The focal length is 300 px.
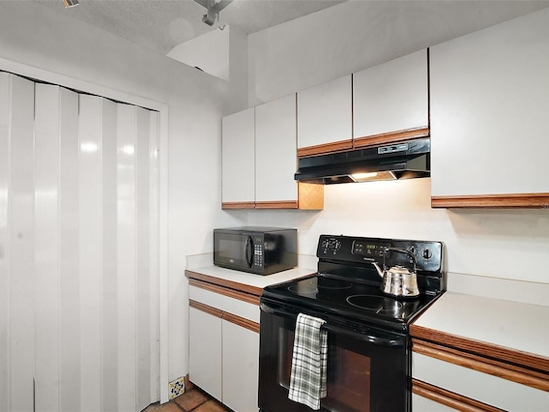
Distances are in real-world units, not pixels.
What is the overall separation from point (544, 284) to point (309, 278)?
116 centimetres

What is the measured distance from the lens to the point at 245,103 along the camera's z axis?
2772 millimetres

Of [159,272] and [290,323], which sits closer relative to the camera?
[290,323]

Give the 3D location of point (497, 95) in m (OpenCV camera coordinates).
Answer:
(0.95, -0.47, 1.31)

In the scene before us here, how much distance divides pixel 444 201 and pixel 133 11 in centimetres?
247

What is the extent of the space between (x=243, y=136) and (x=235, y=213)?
0.71m

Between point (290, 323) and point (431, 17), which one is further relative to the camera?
point (431, 17)

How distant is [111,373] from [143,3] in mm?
2524

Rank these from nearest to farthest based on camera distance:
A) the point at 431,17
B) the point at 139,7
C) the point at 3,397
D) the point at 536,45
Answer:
the point at 536,45
the point at 3,397
the point at 431,17
the point at 139,7

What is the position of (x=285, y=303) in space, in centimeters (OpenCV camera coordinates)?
(6, 51, 156)

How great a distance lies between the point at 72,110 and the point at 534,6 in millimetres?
2510

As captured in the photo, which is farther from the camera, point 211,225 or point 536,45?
point 211,225

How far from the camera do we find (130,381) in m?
1.92

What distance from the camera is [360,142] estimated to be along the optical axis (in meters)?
1.70

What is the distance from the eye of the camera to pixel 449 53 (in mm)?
1417

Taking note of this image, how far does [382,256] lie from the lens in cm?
182

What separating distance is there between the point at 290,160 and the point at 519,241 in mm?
1294

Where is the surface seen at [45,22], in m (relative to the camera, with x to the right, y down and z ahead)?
(-1.24, -0.99, 1.58)

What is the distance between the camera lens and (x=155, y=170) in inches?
80.6

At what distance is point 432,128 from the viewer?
146 centimetres

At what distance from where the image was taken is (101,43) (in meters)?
1.79

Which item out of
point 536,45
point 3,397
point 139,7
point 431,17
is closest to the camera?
point 536,45

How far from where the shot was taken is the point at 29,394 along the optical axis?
1.53 meters
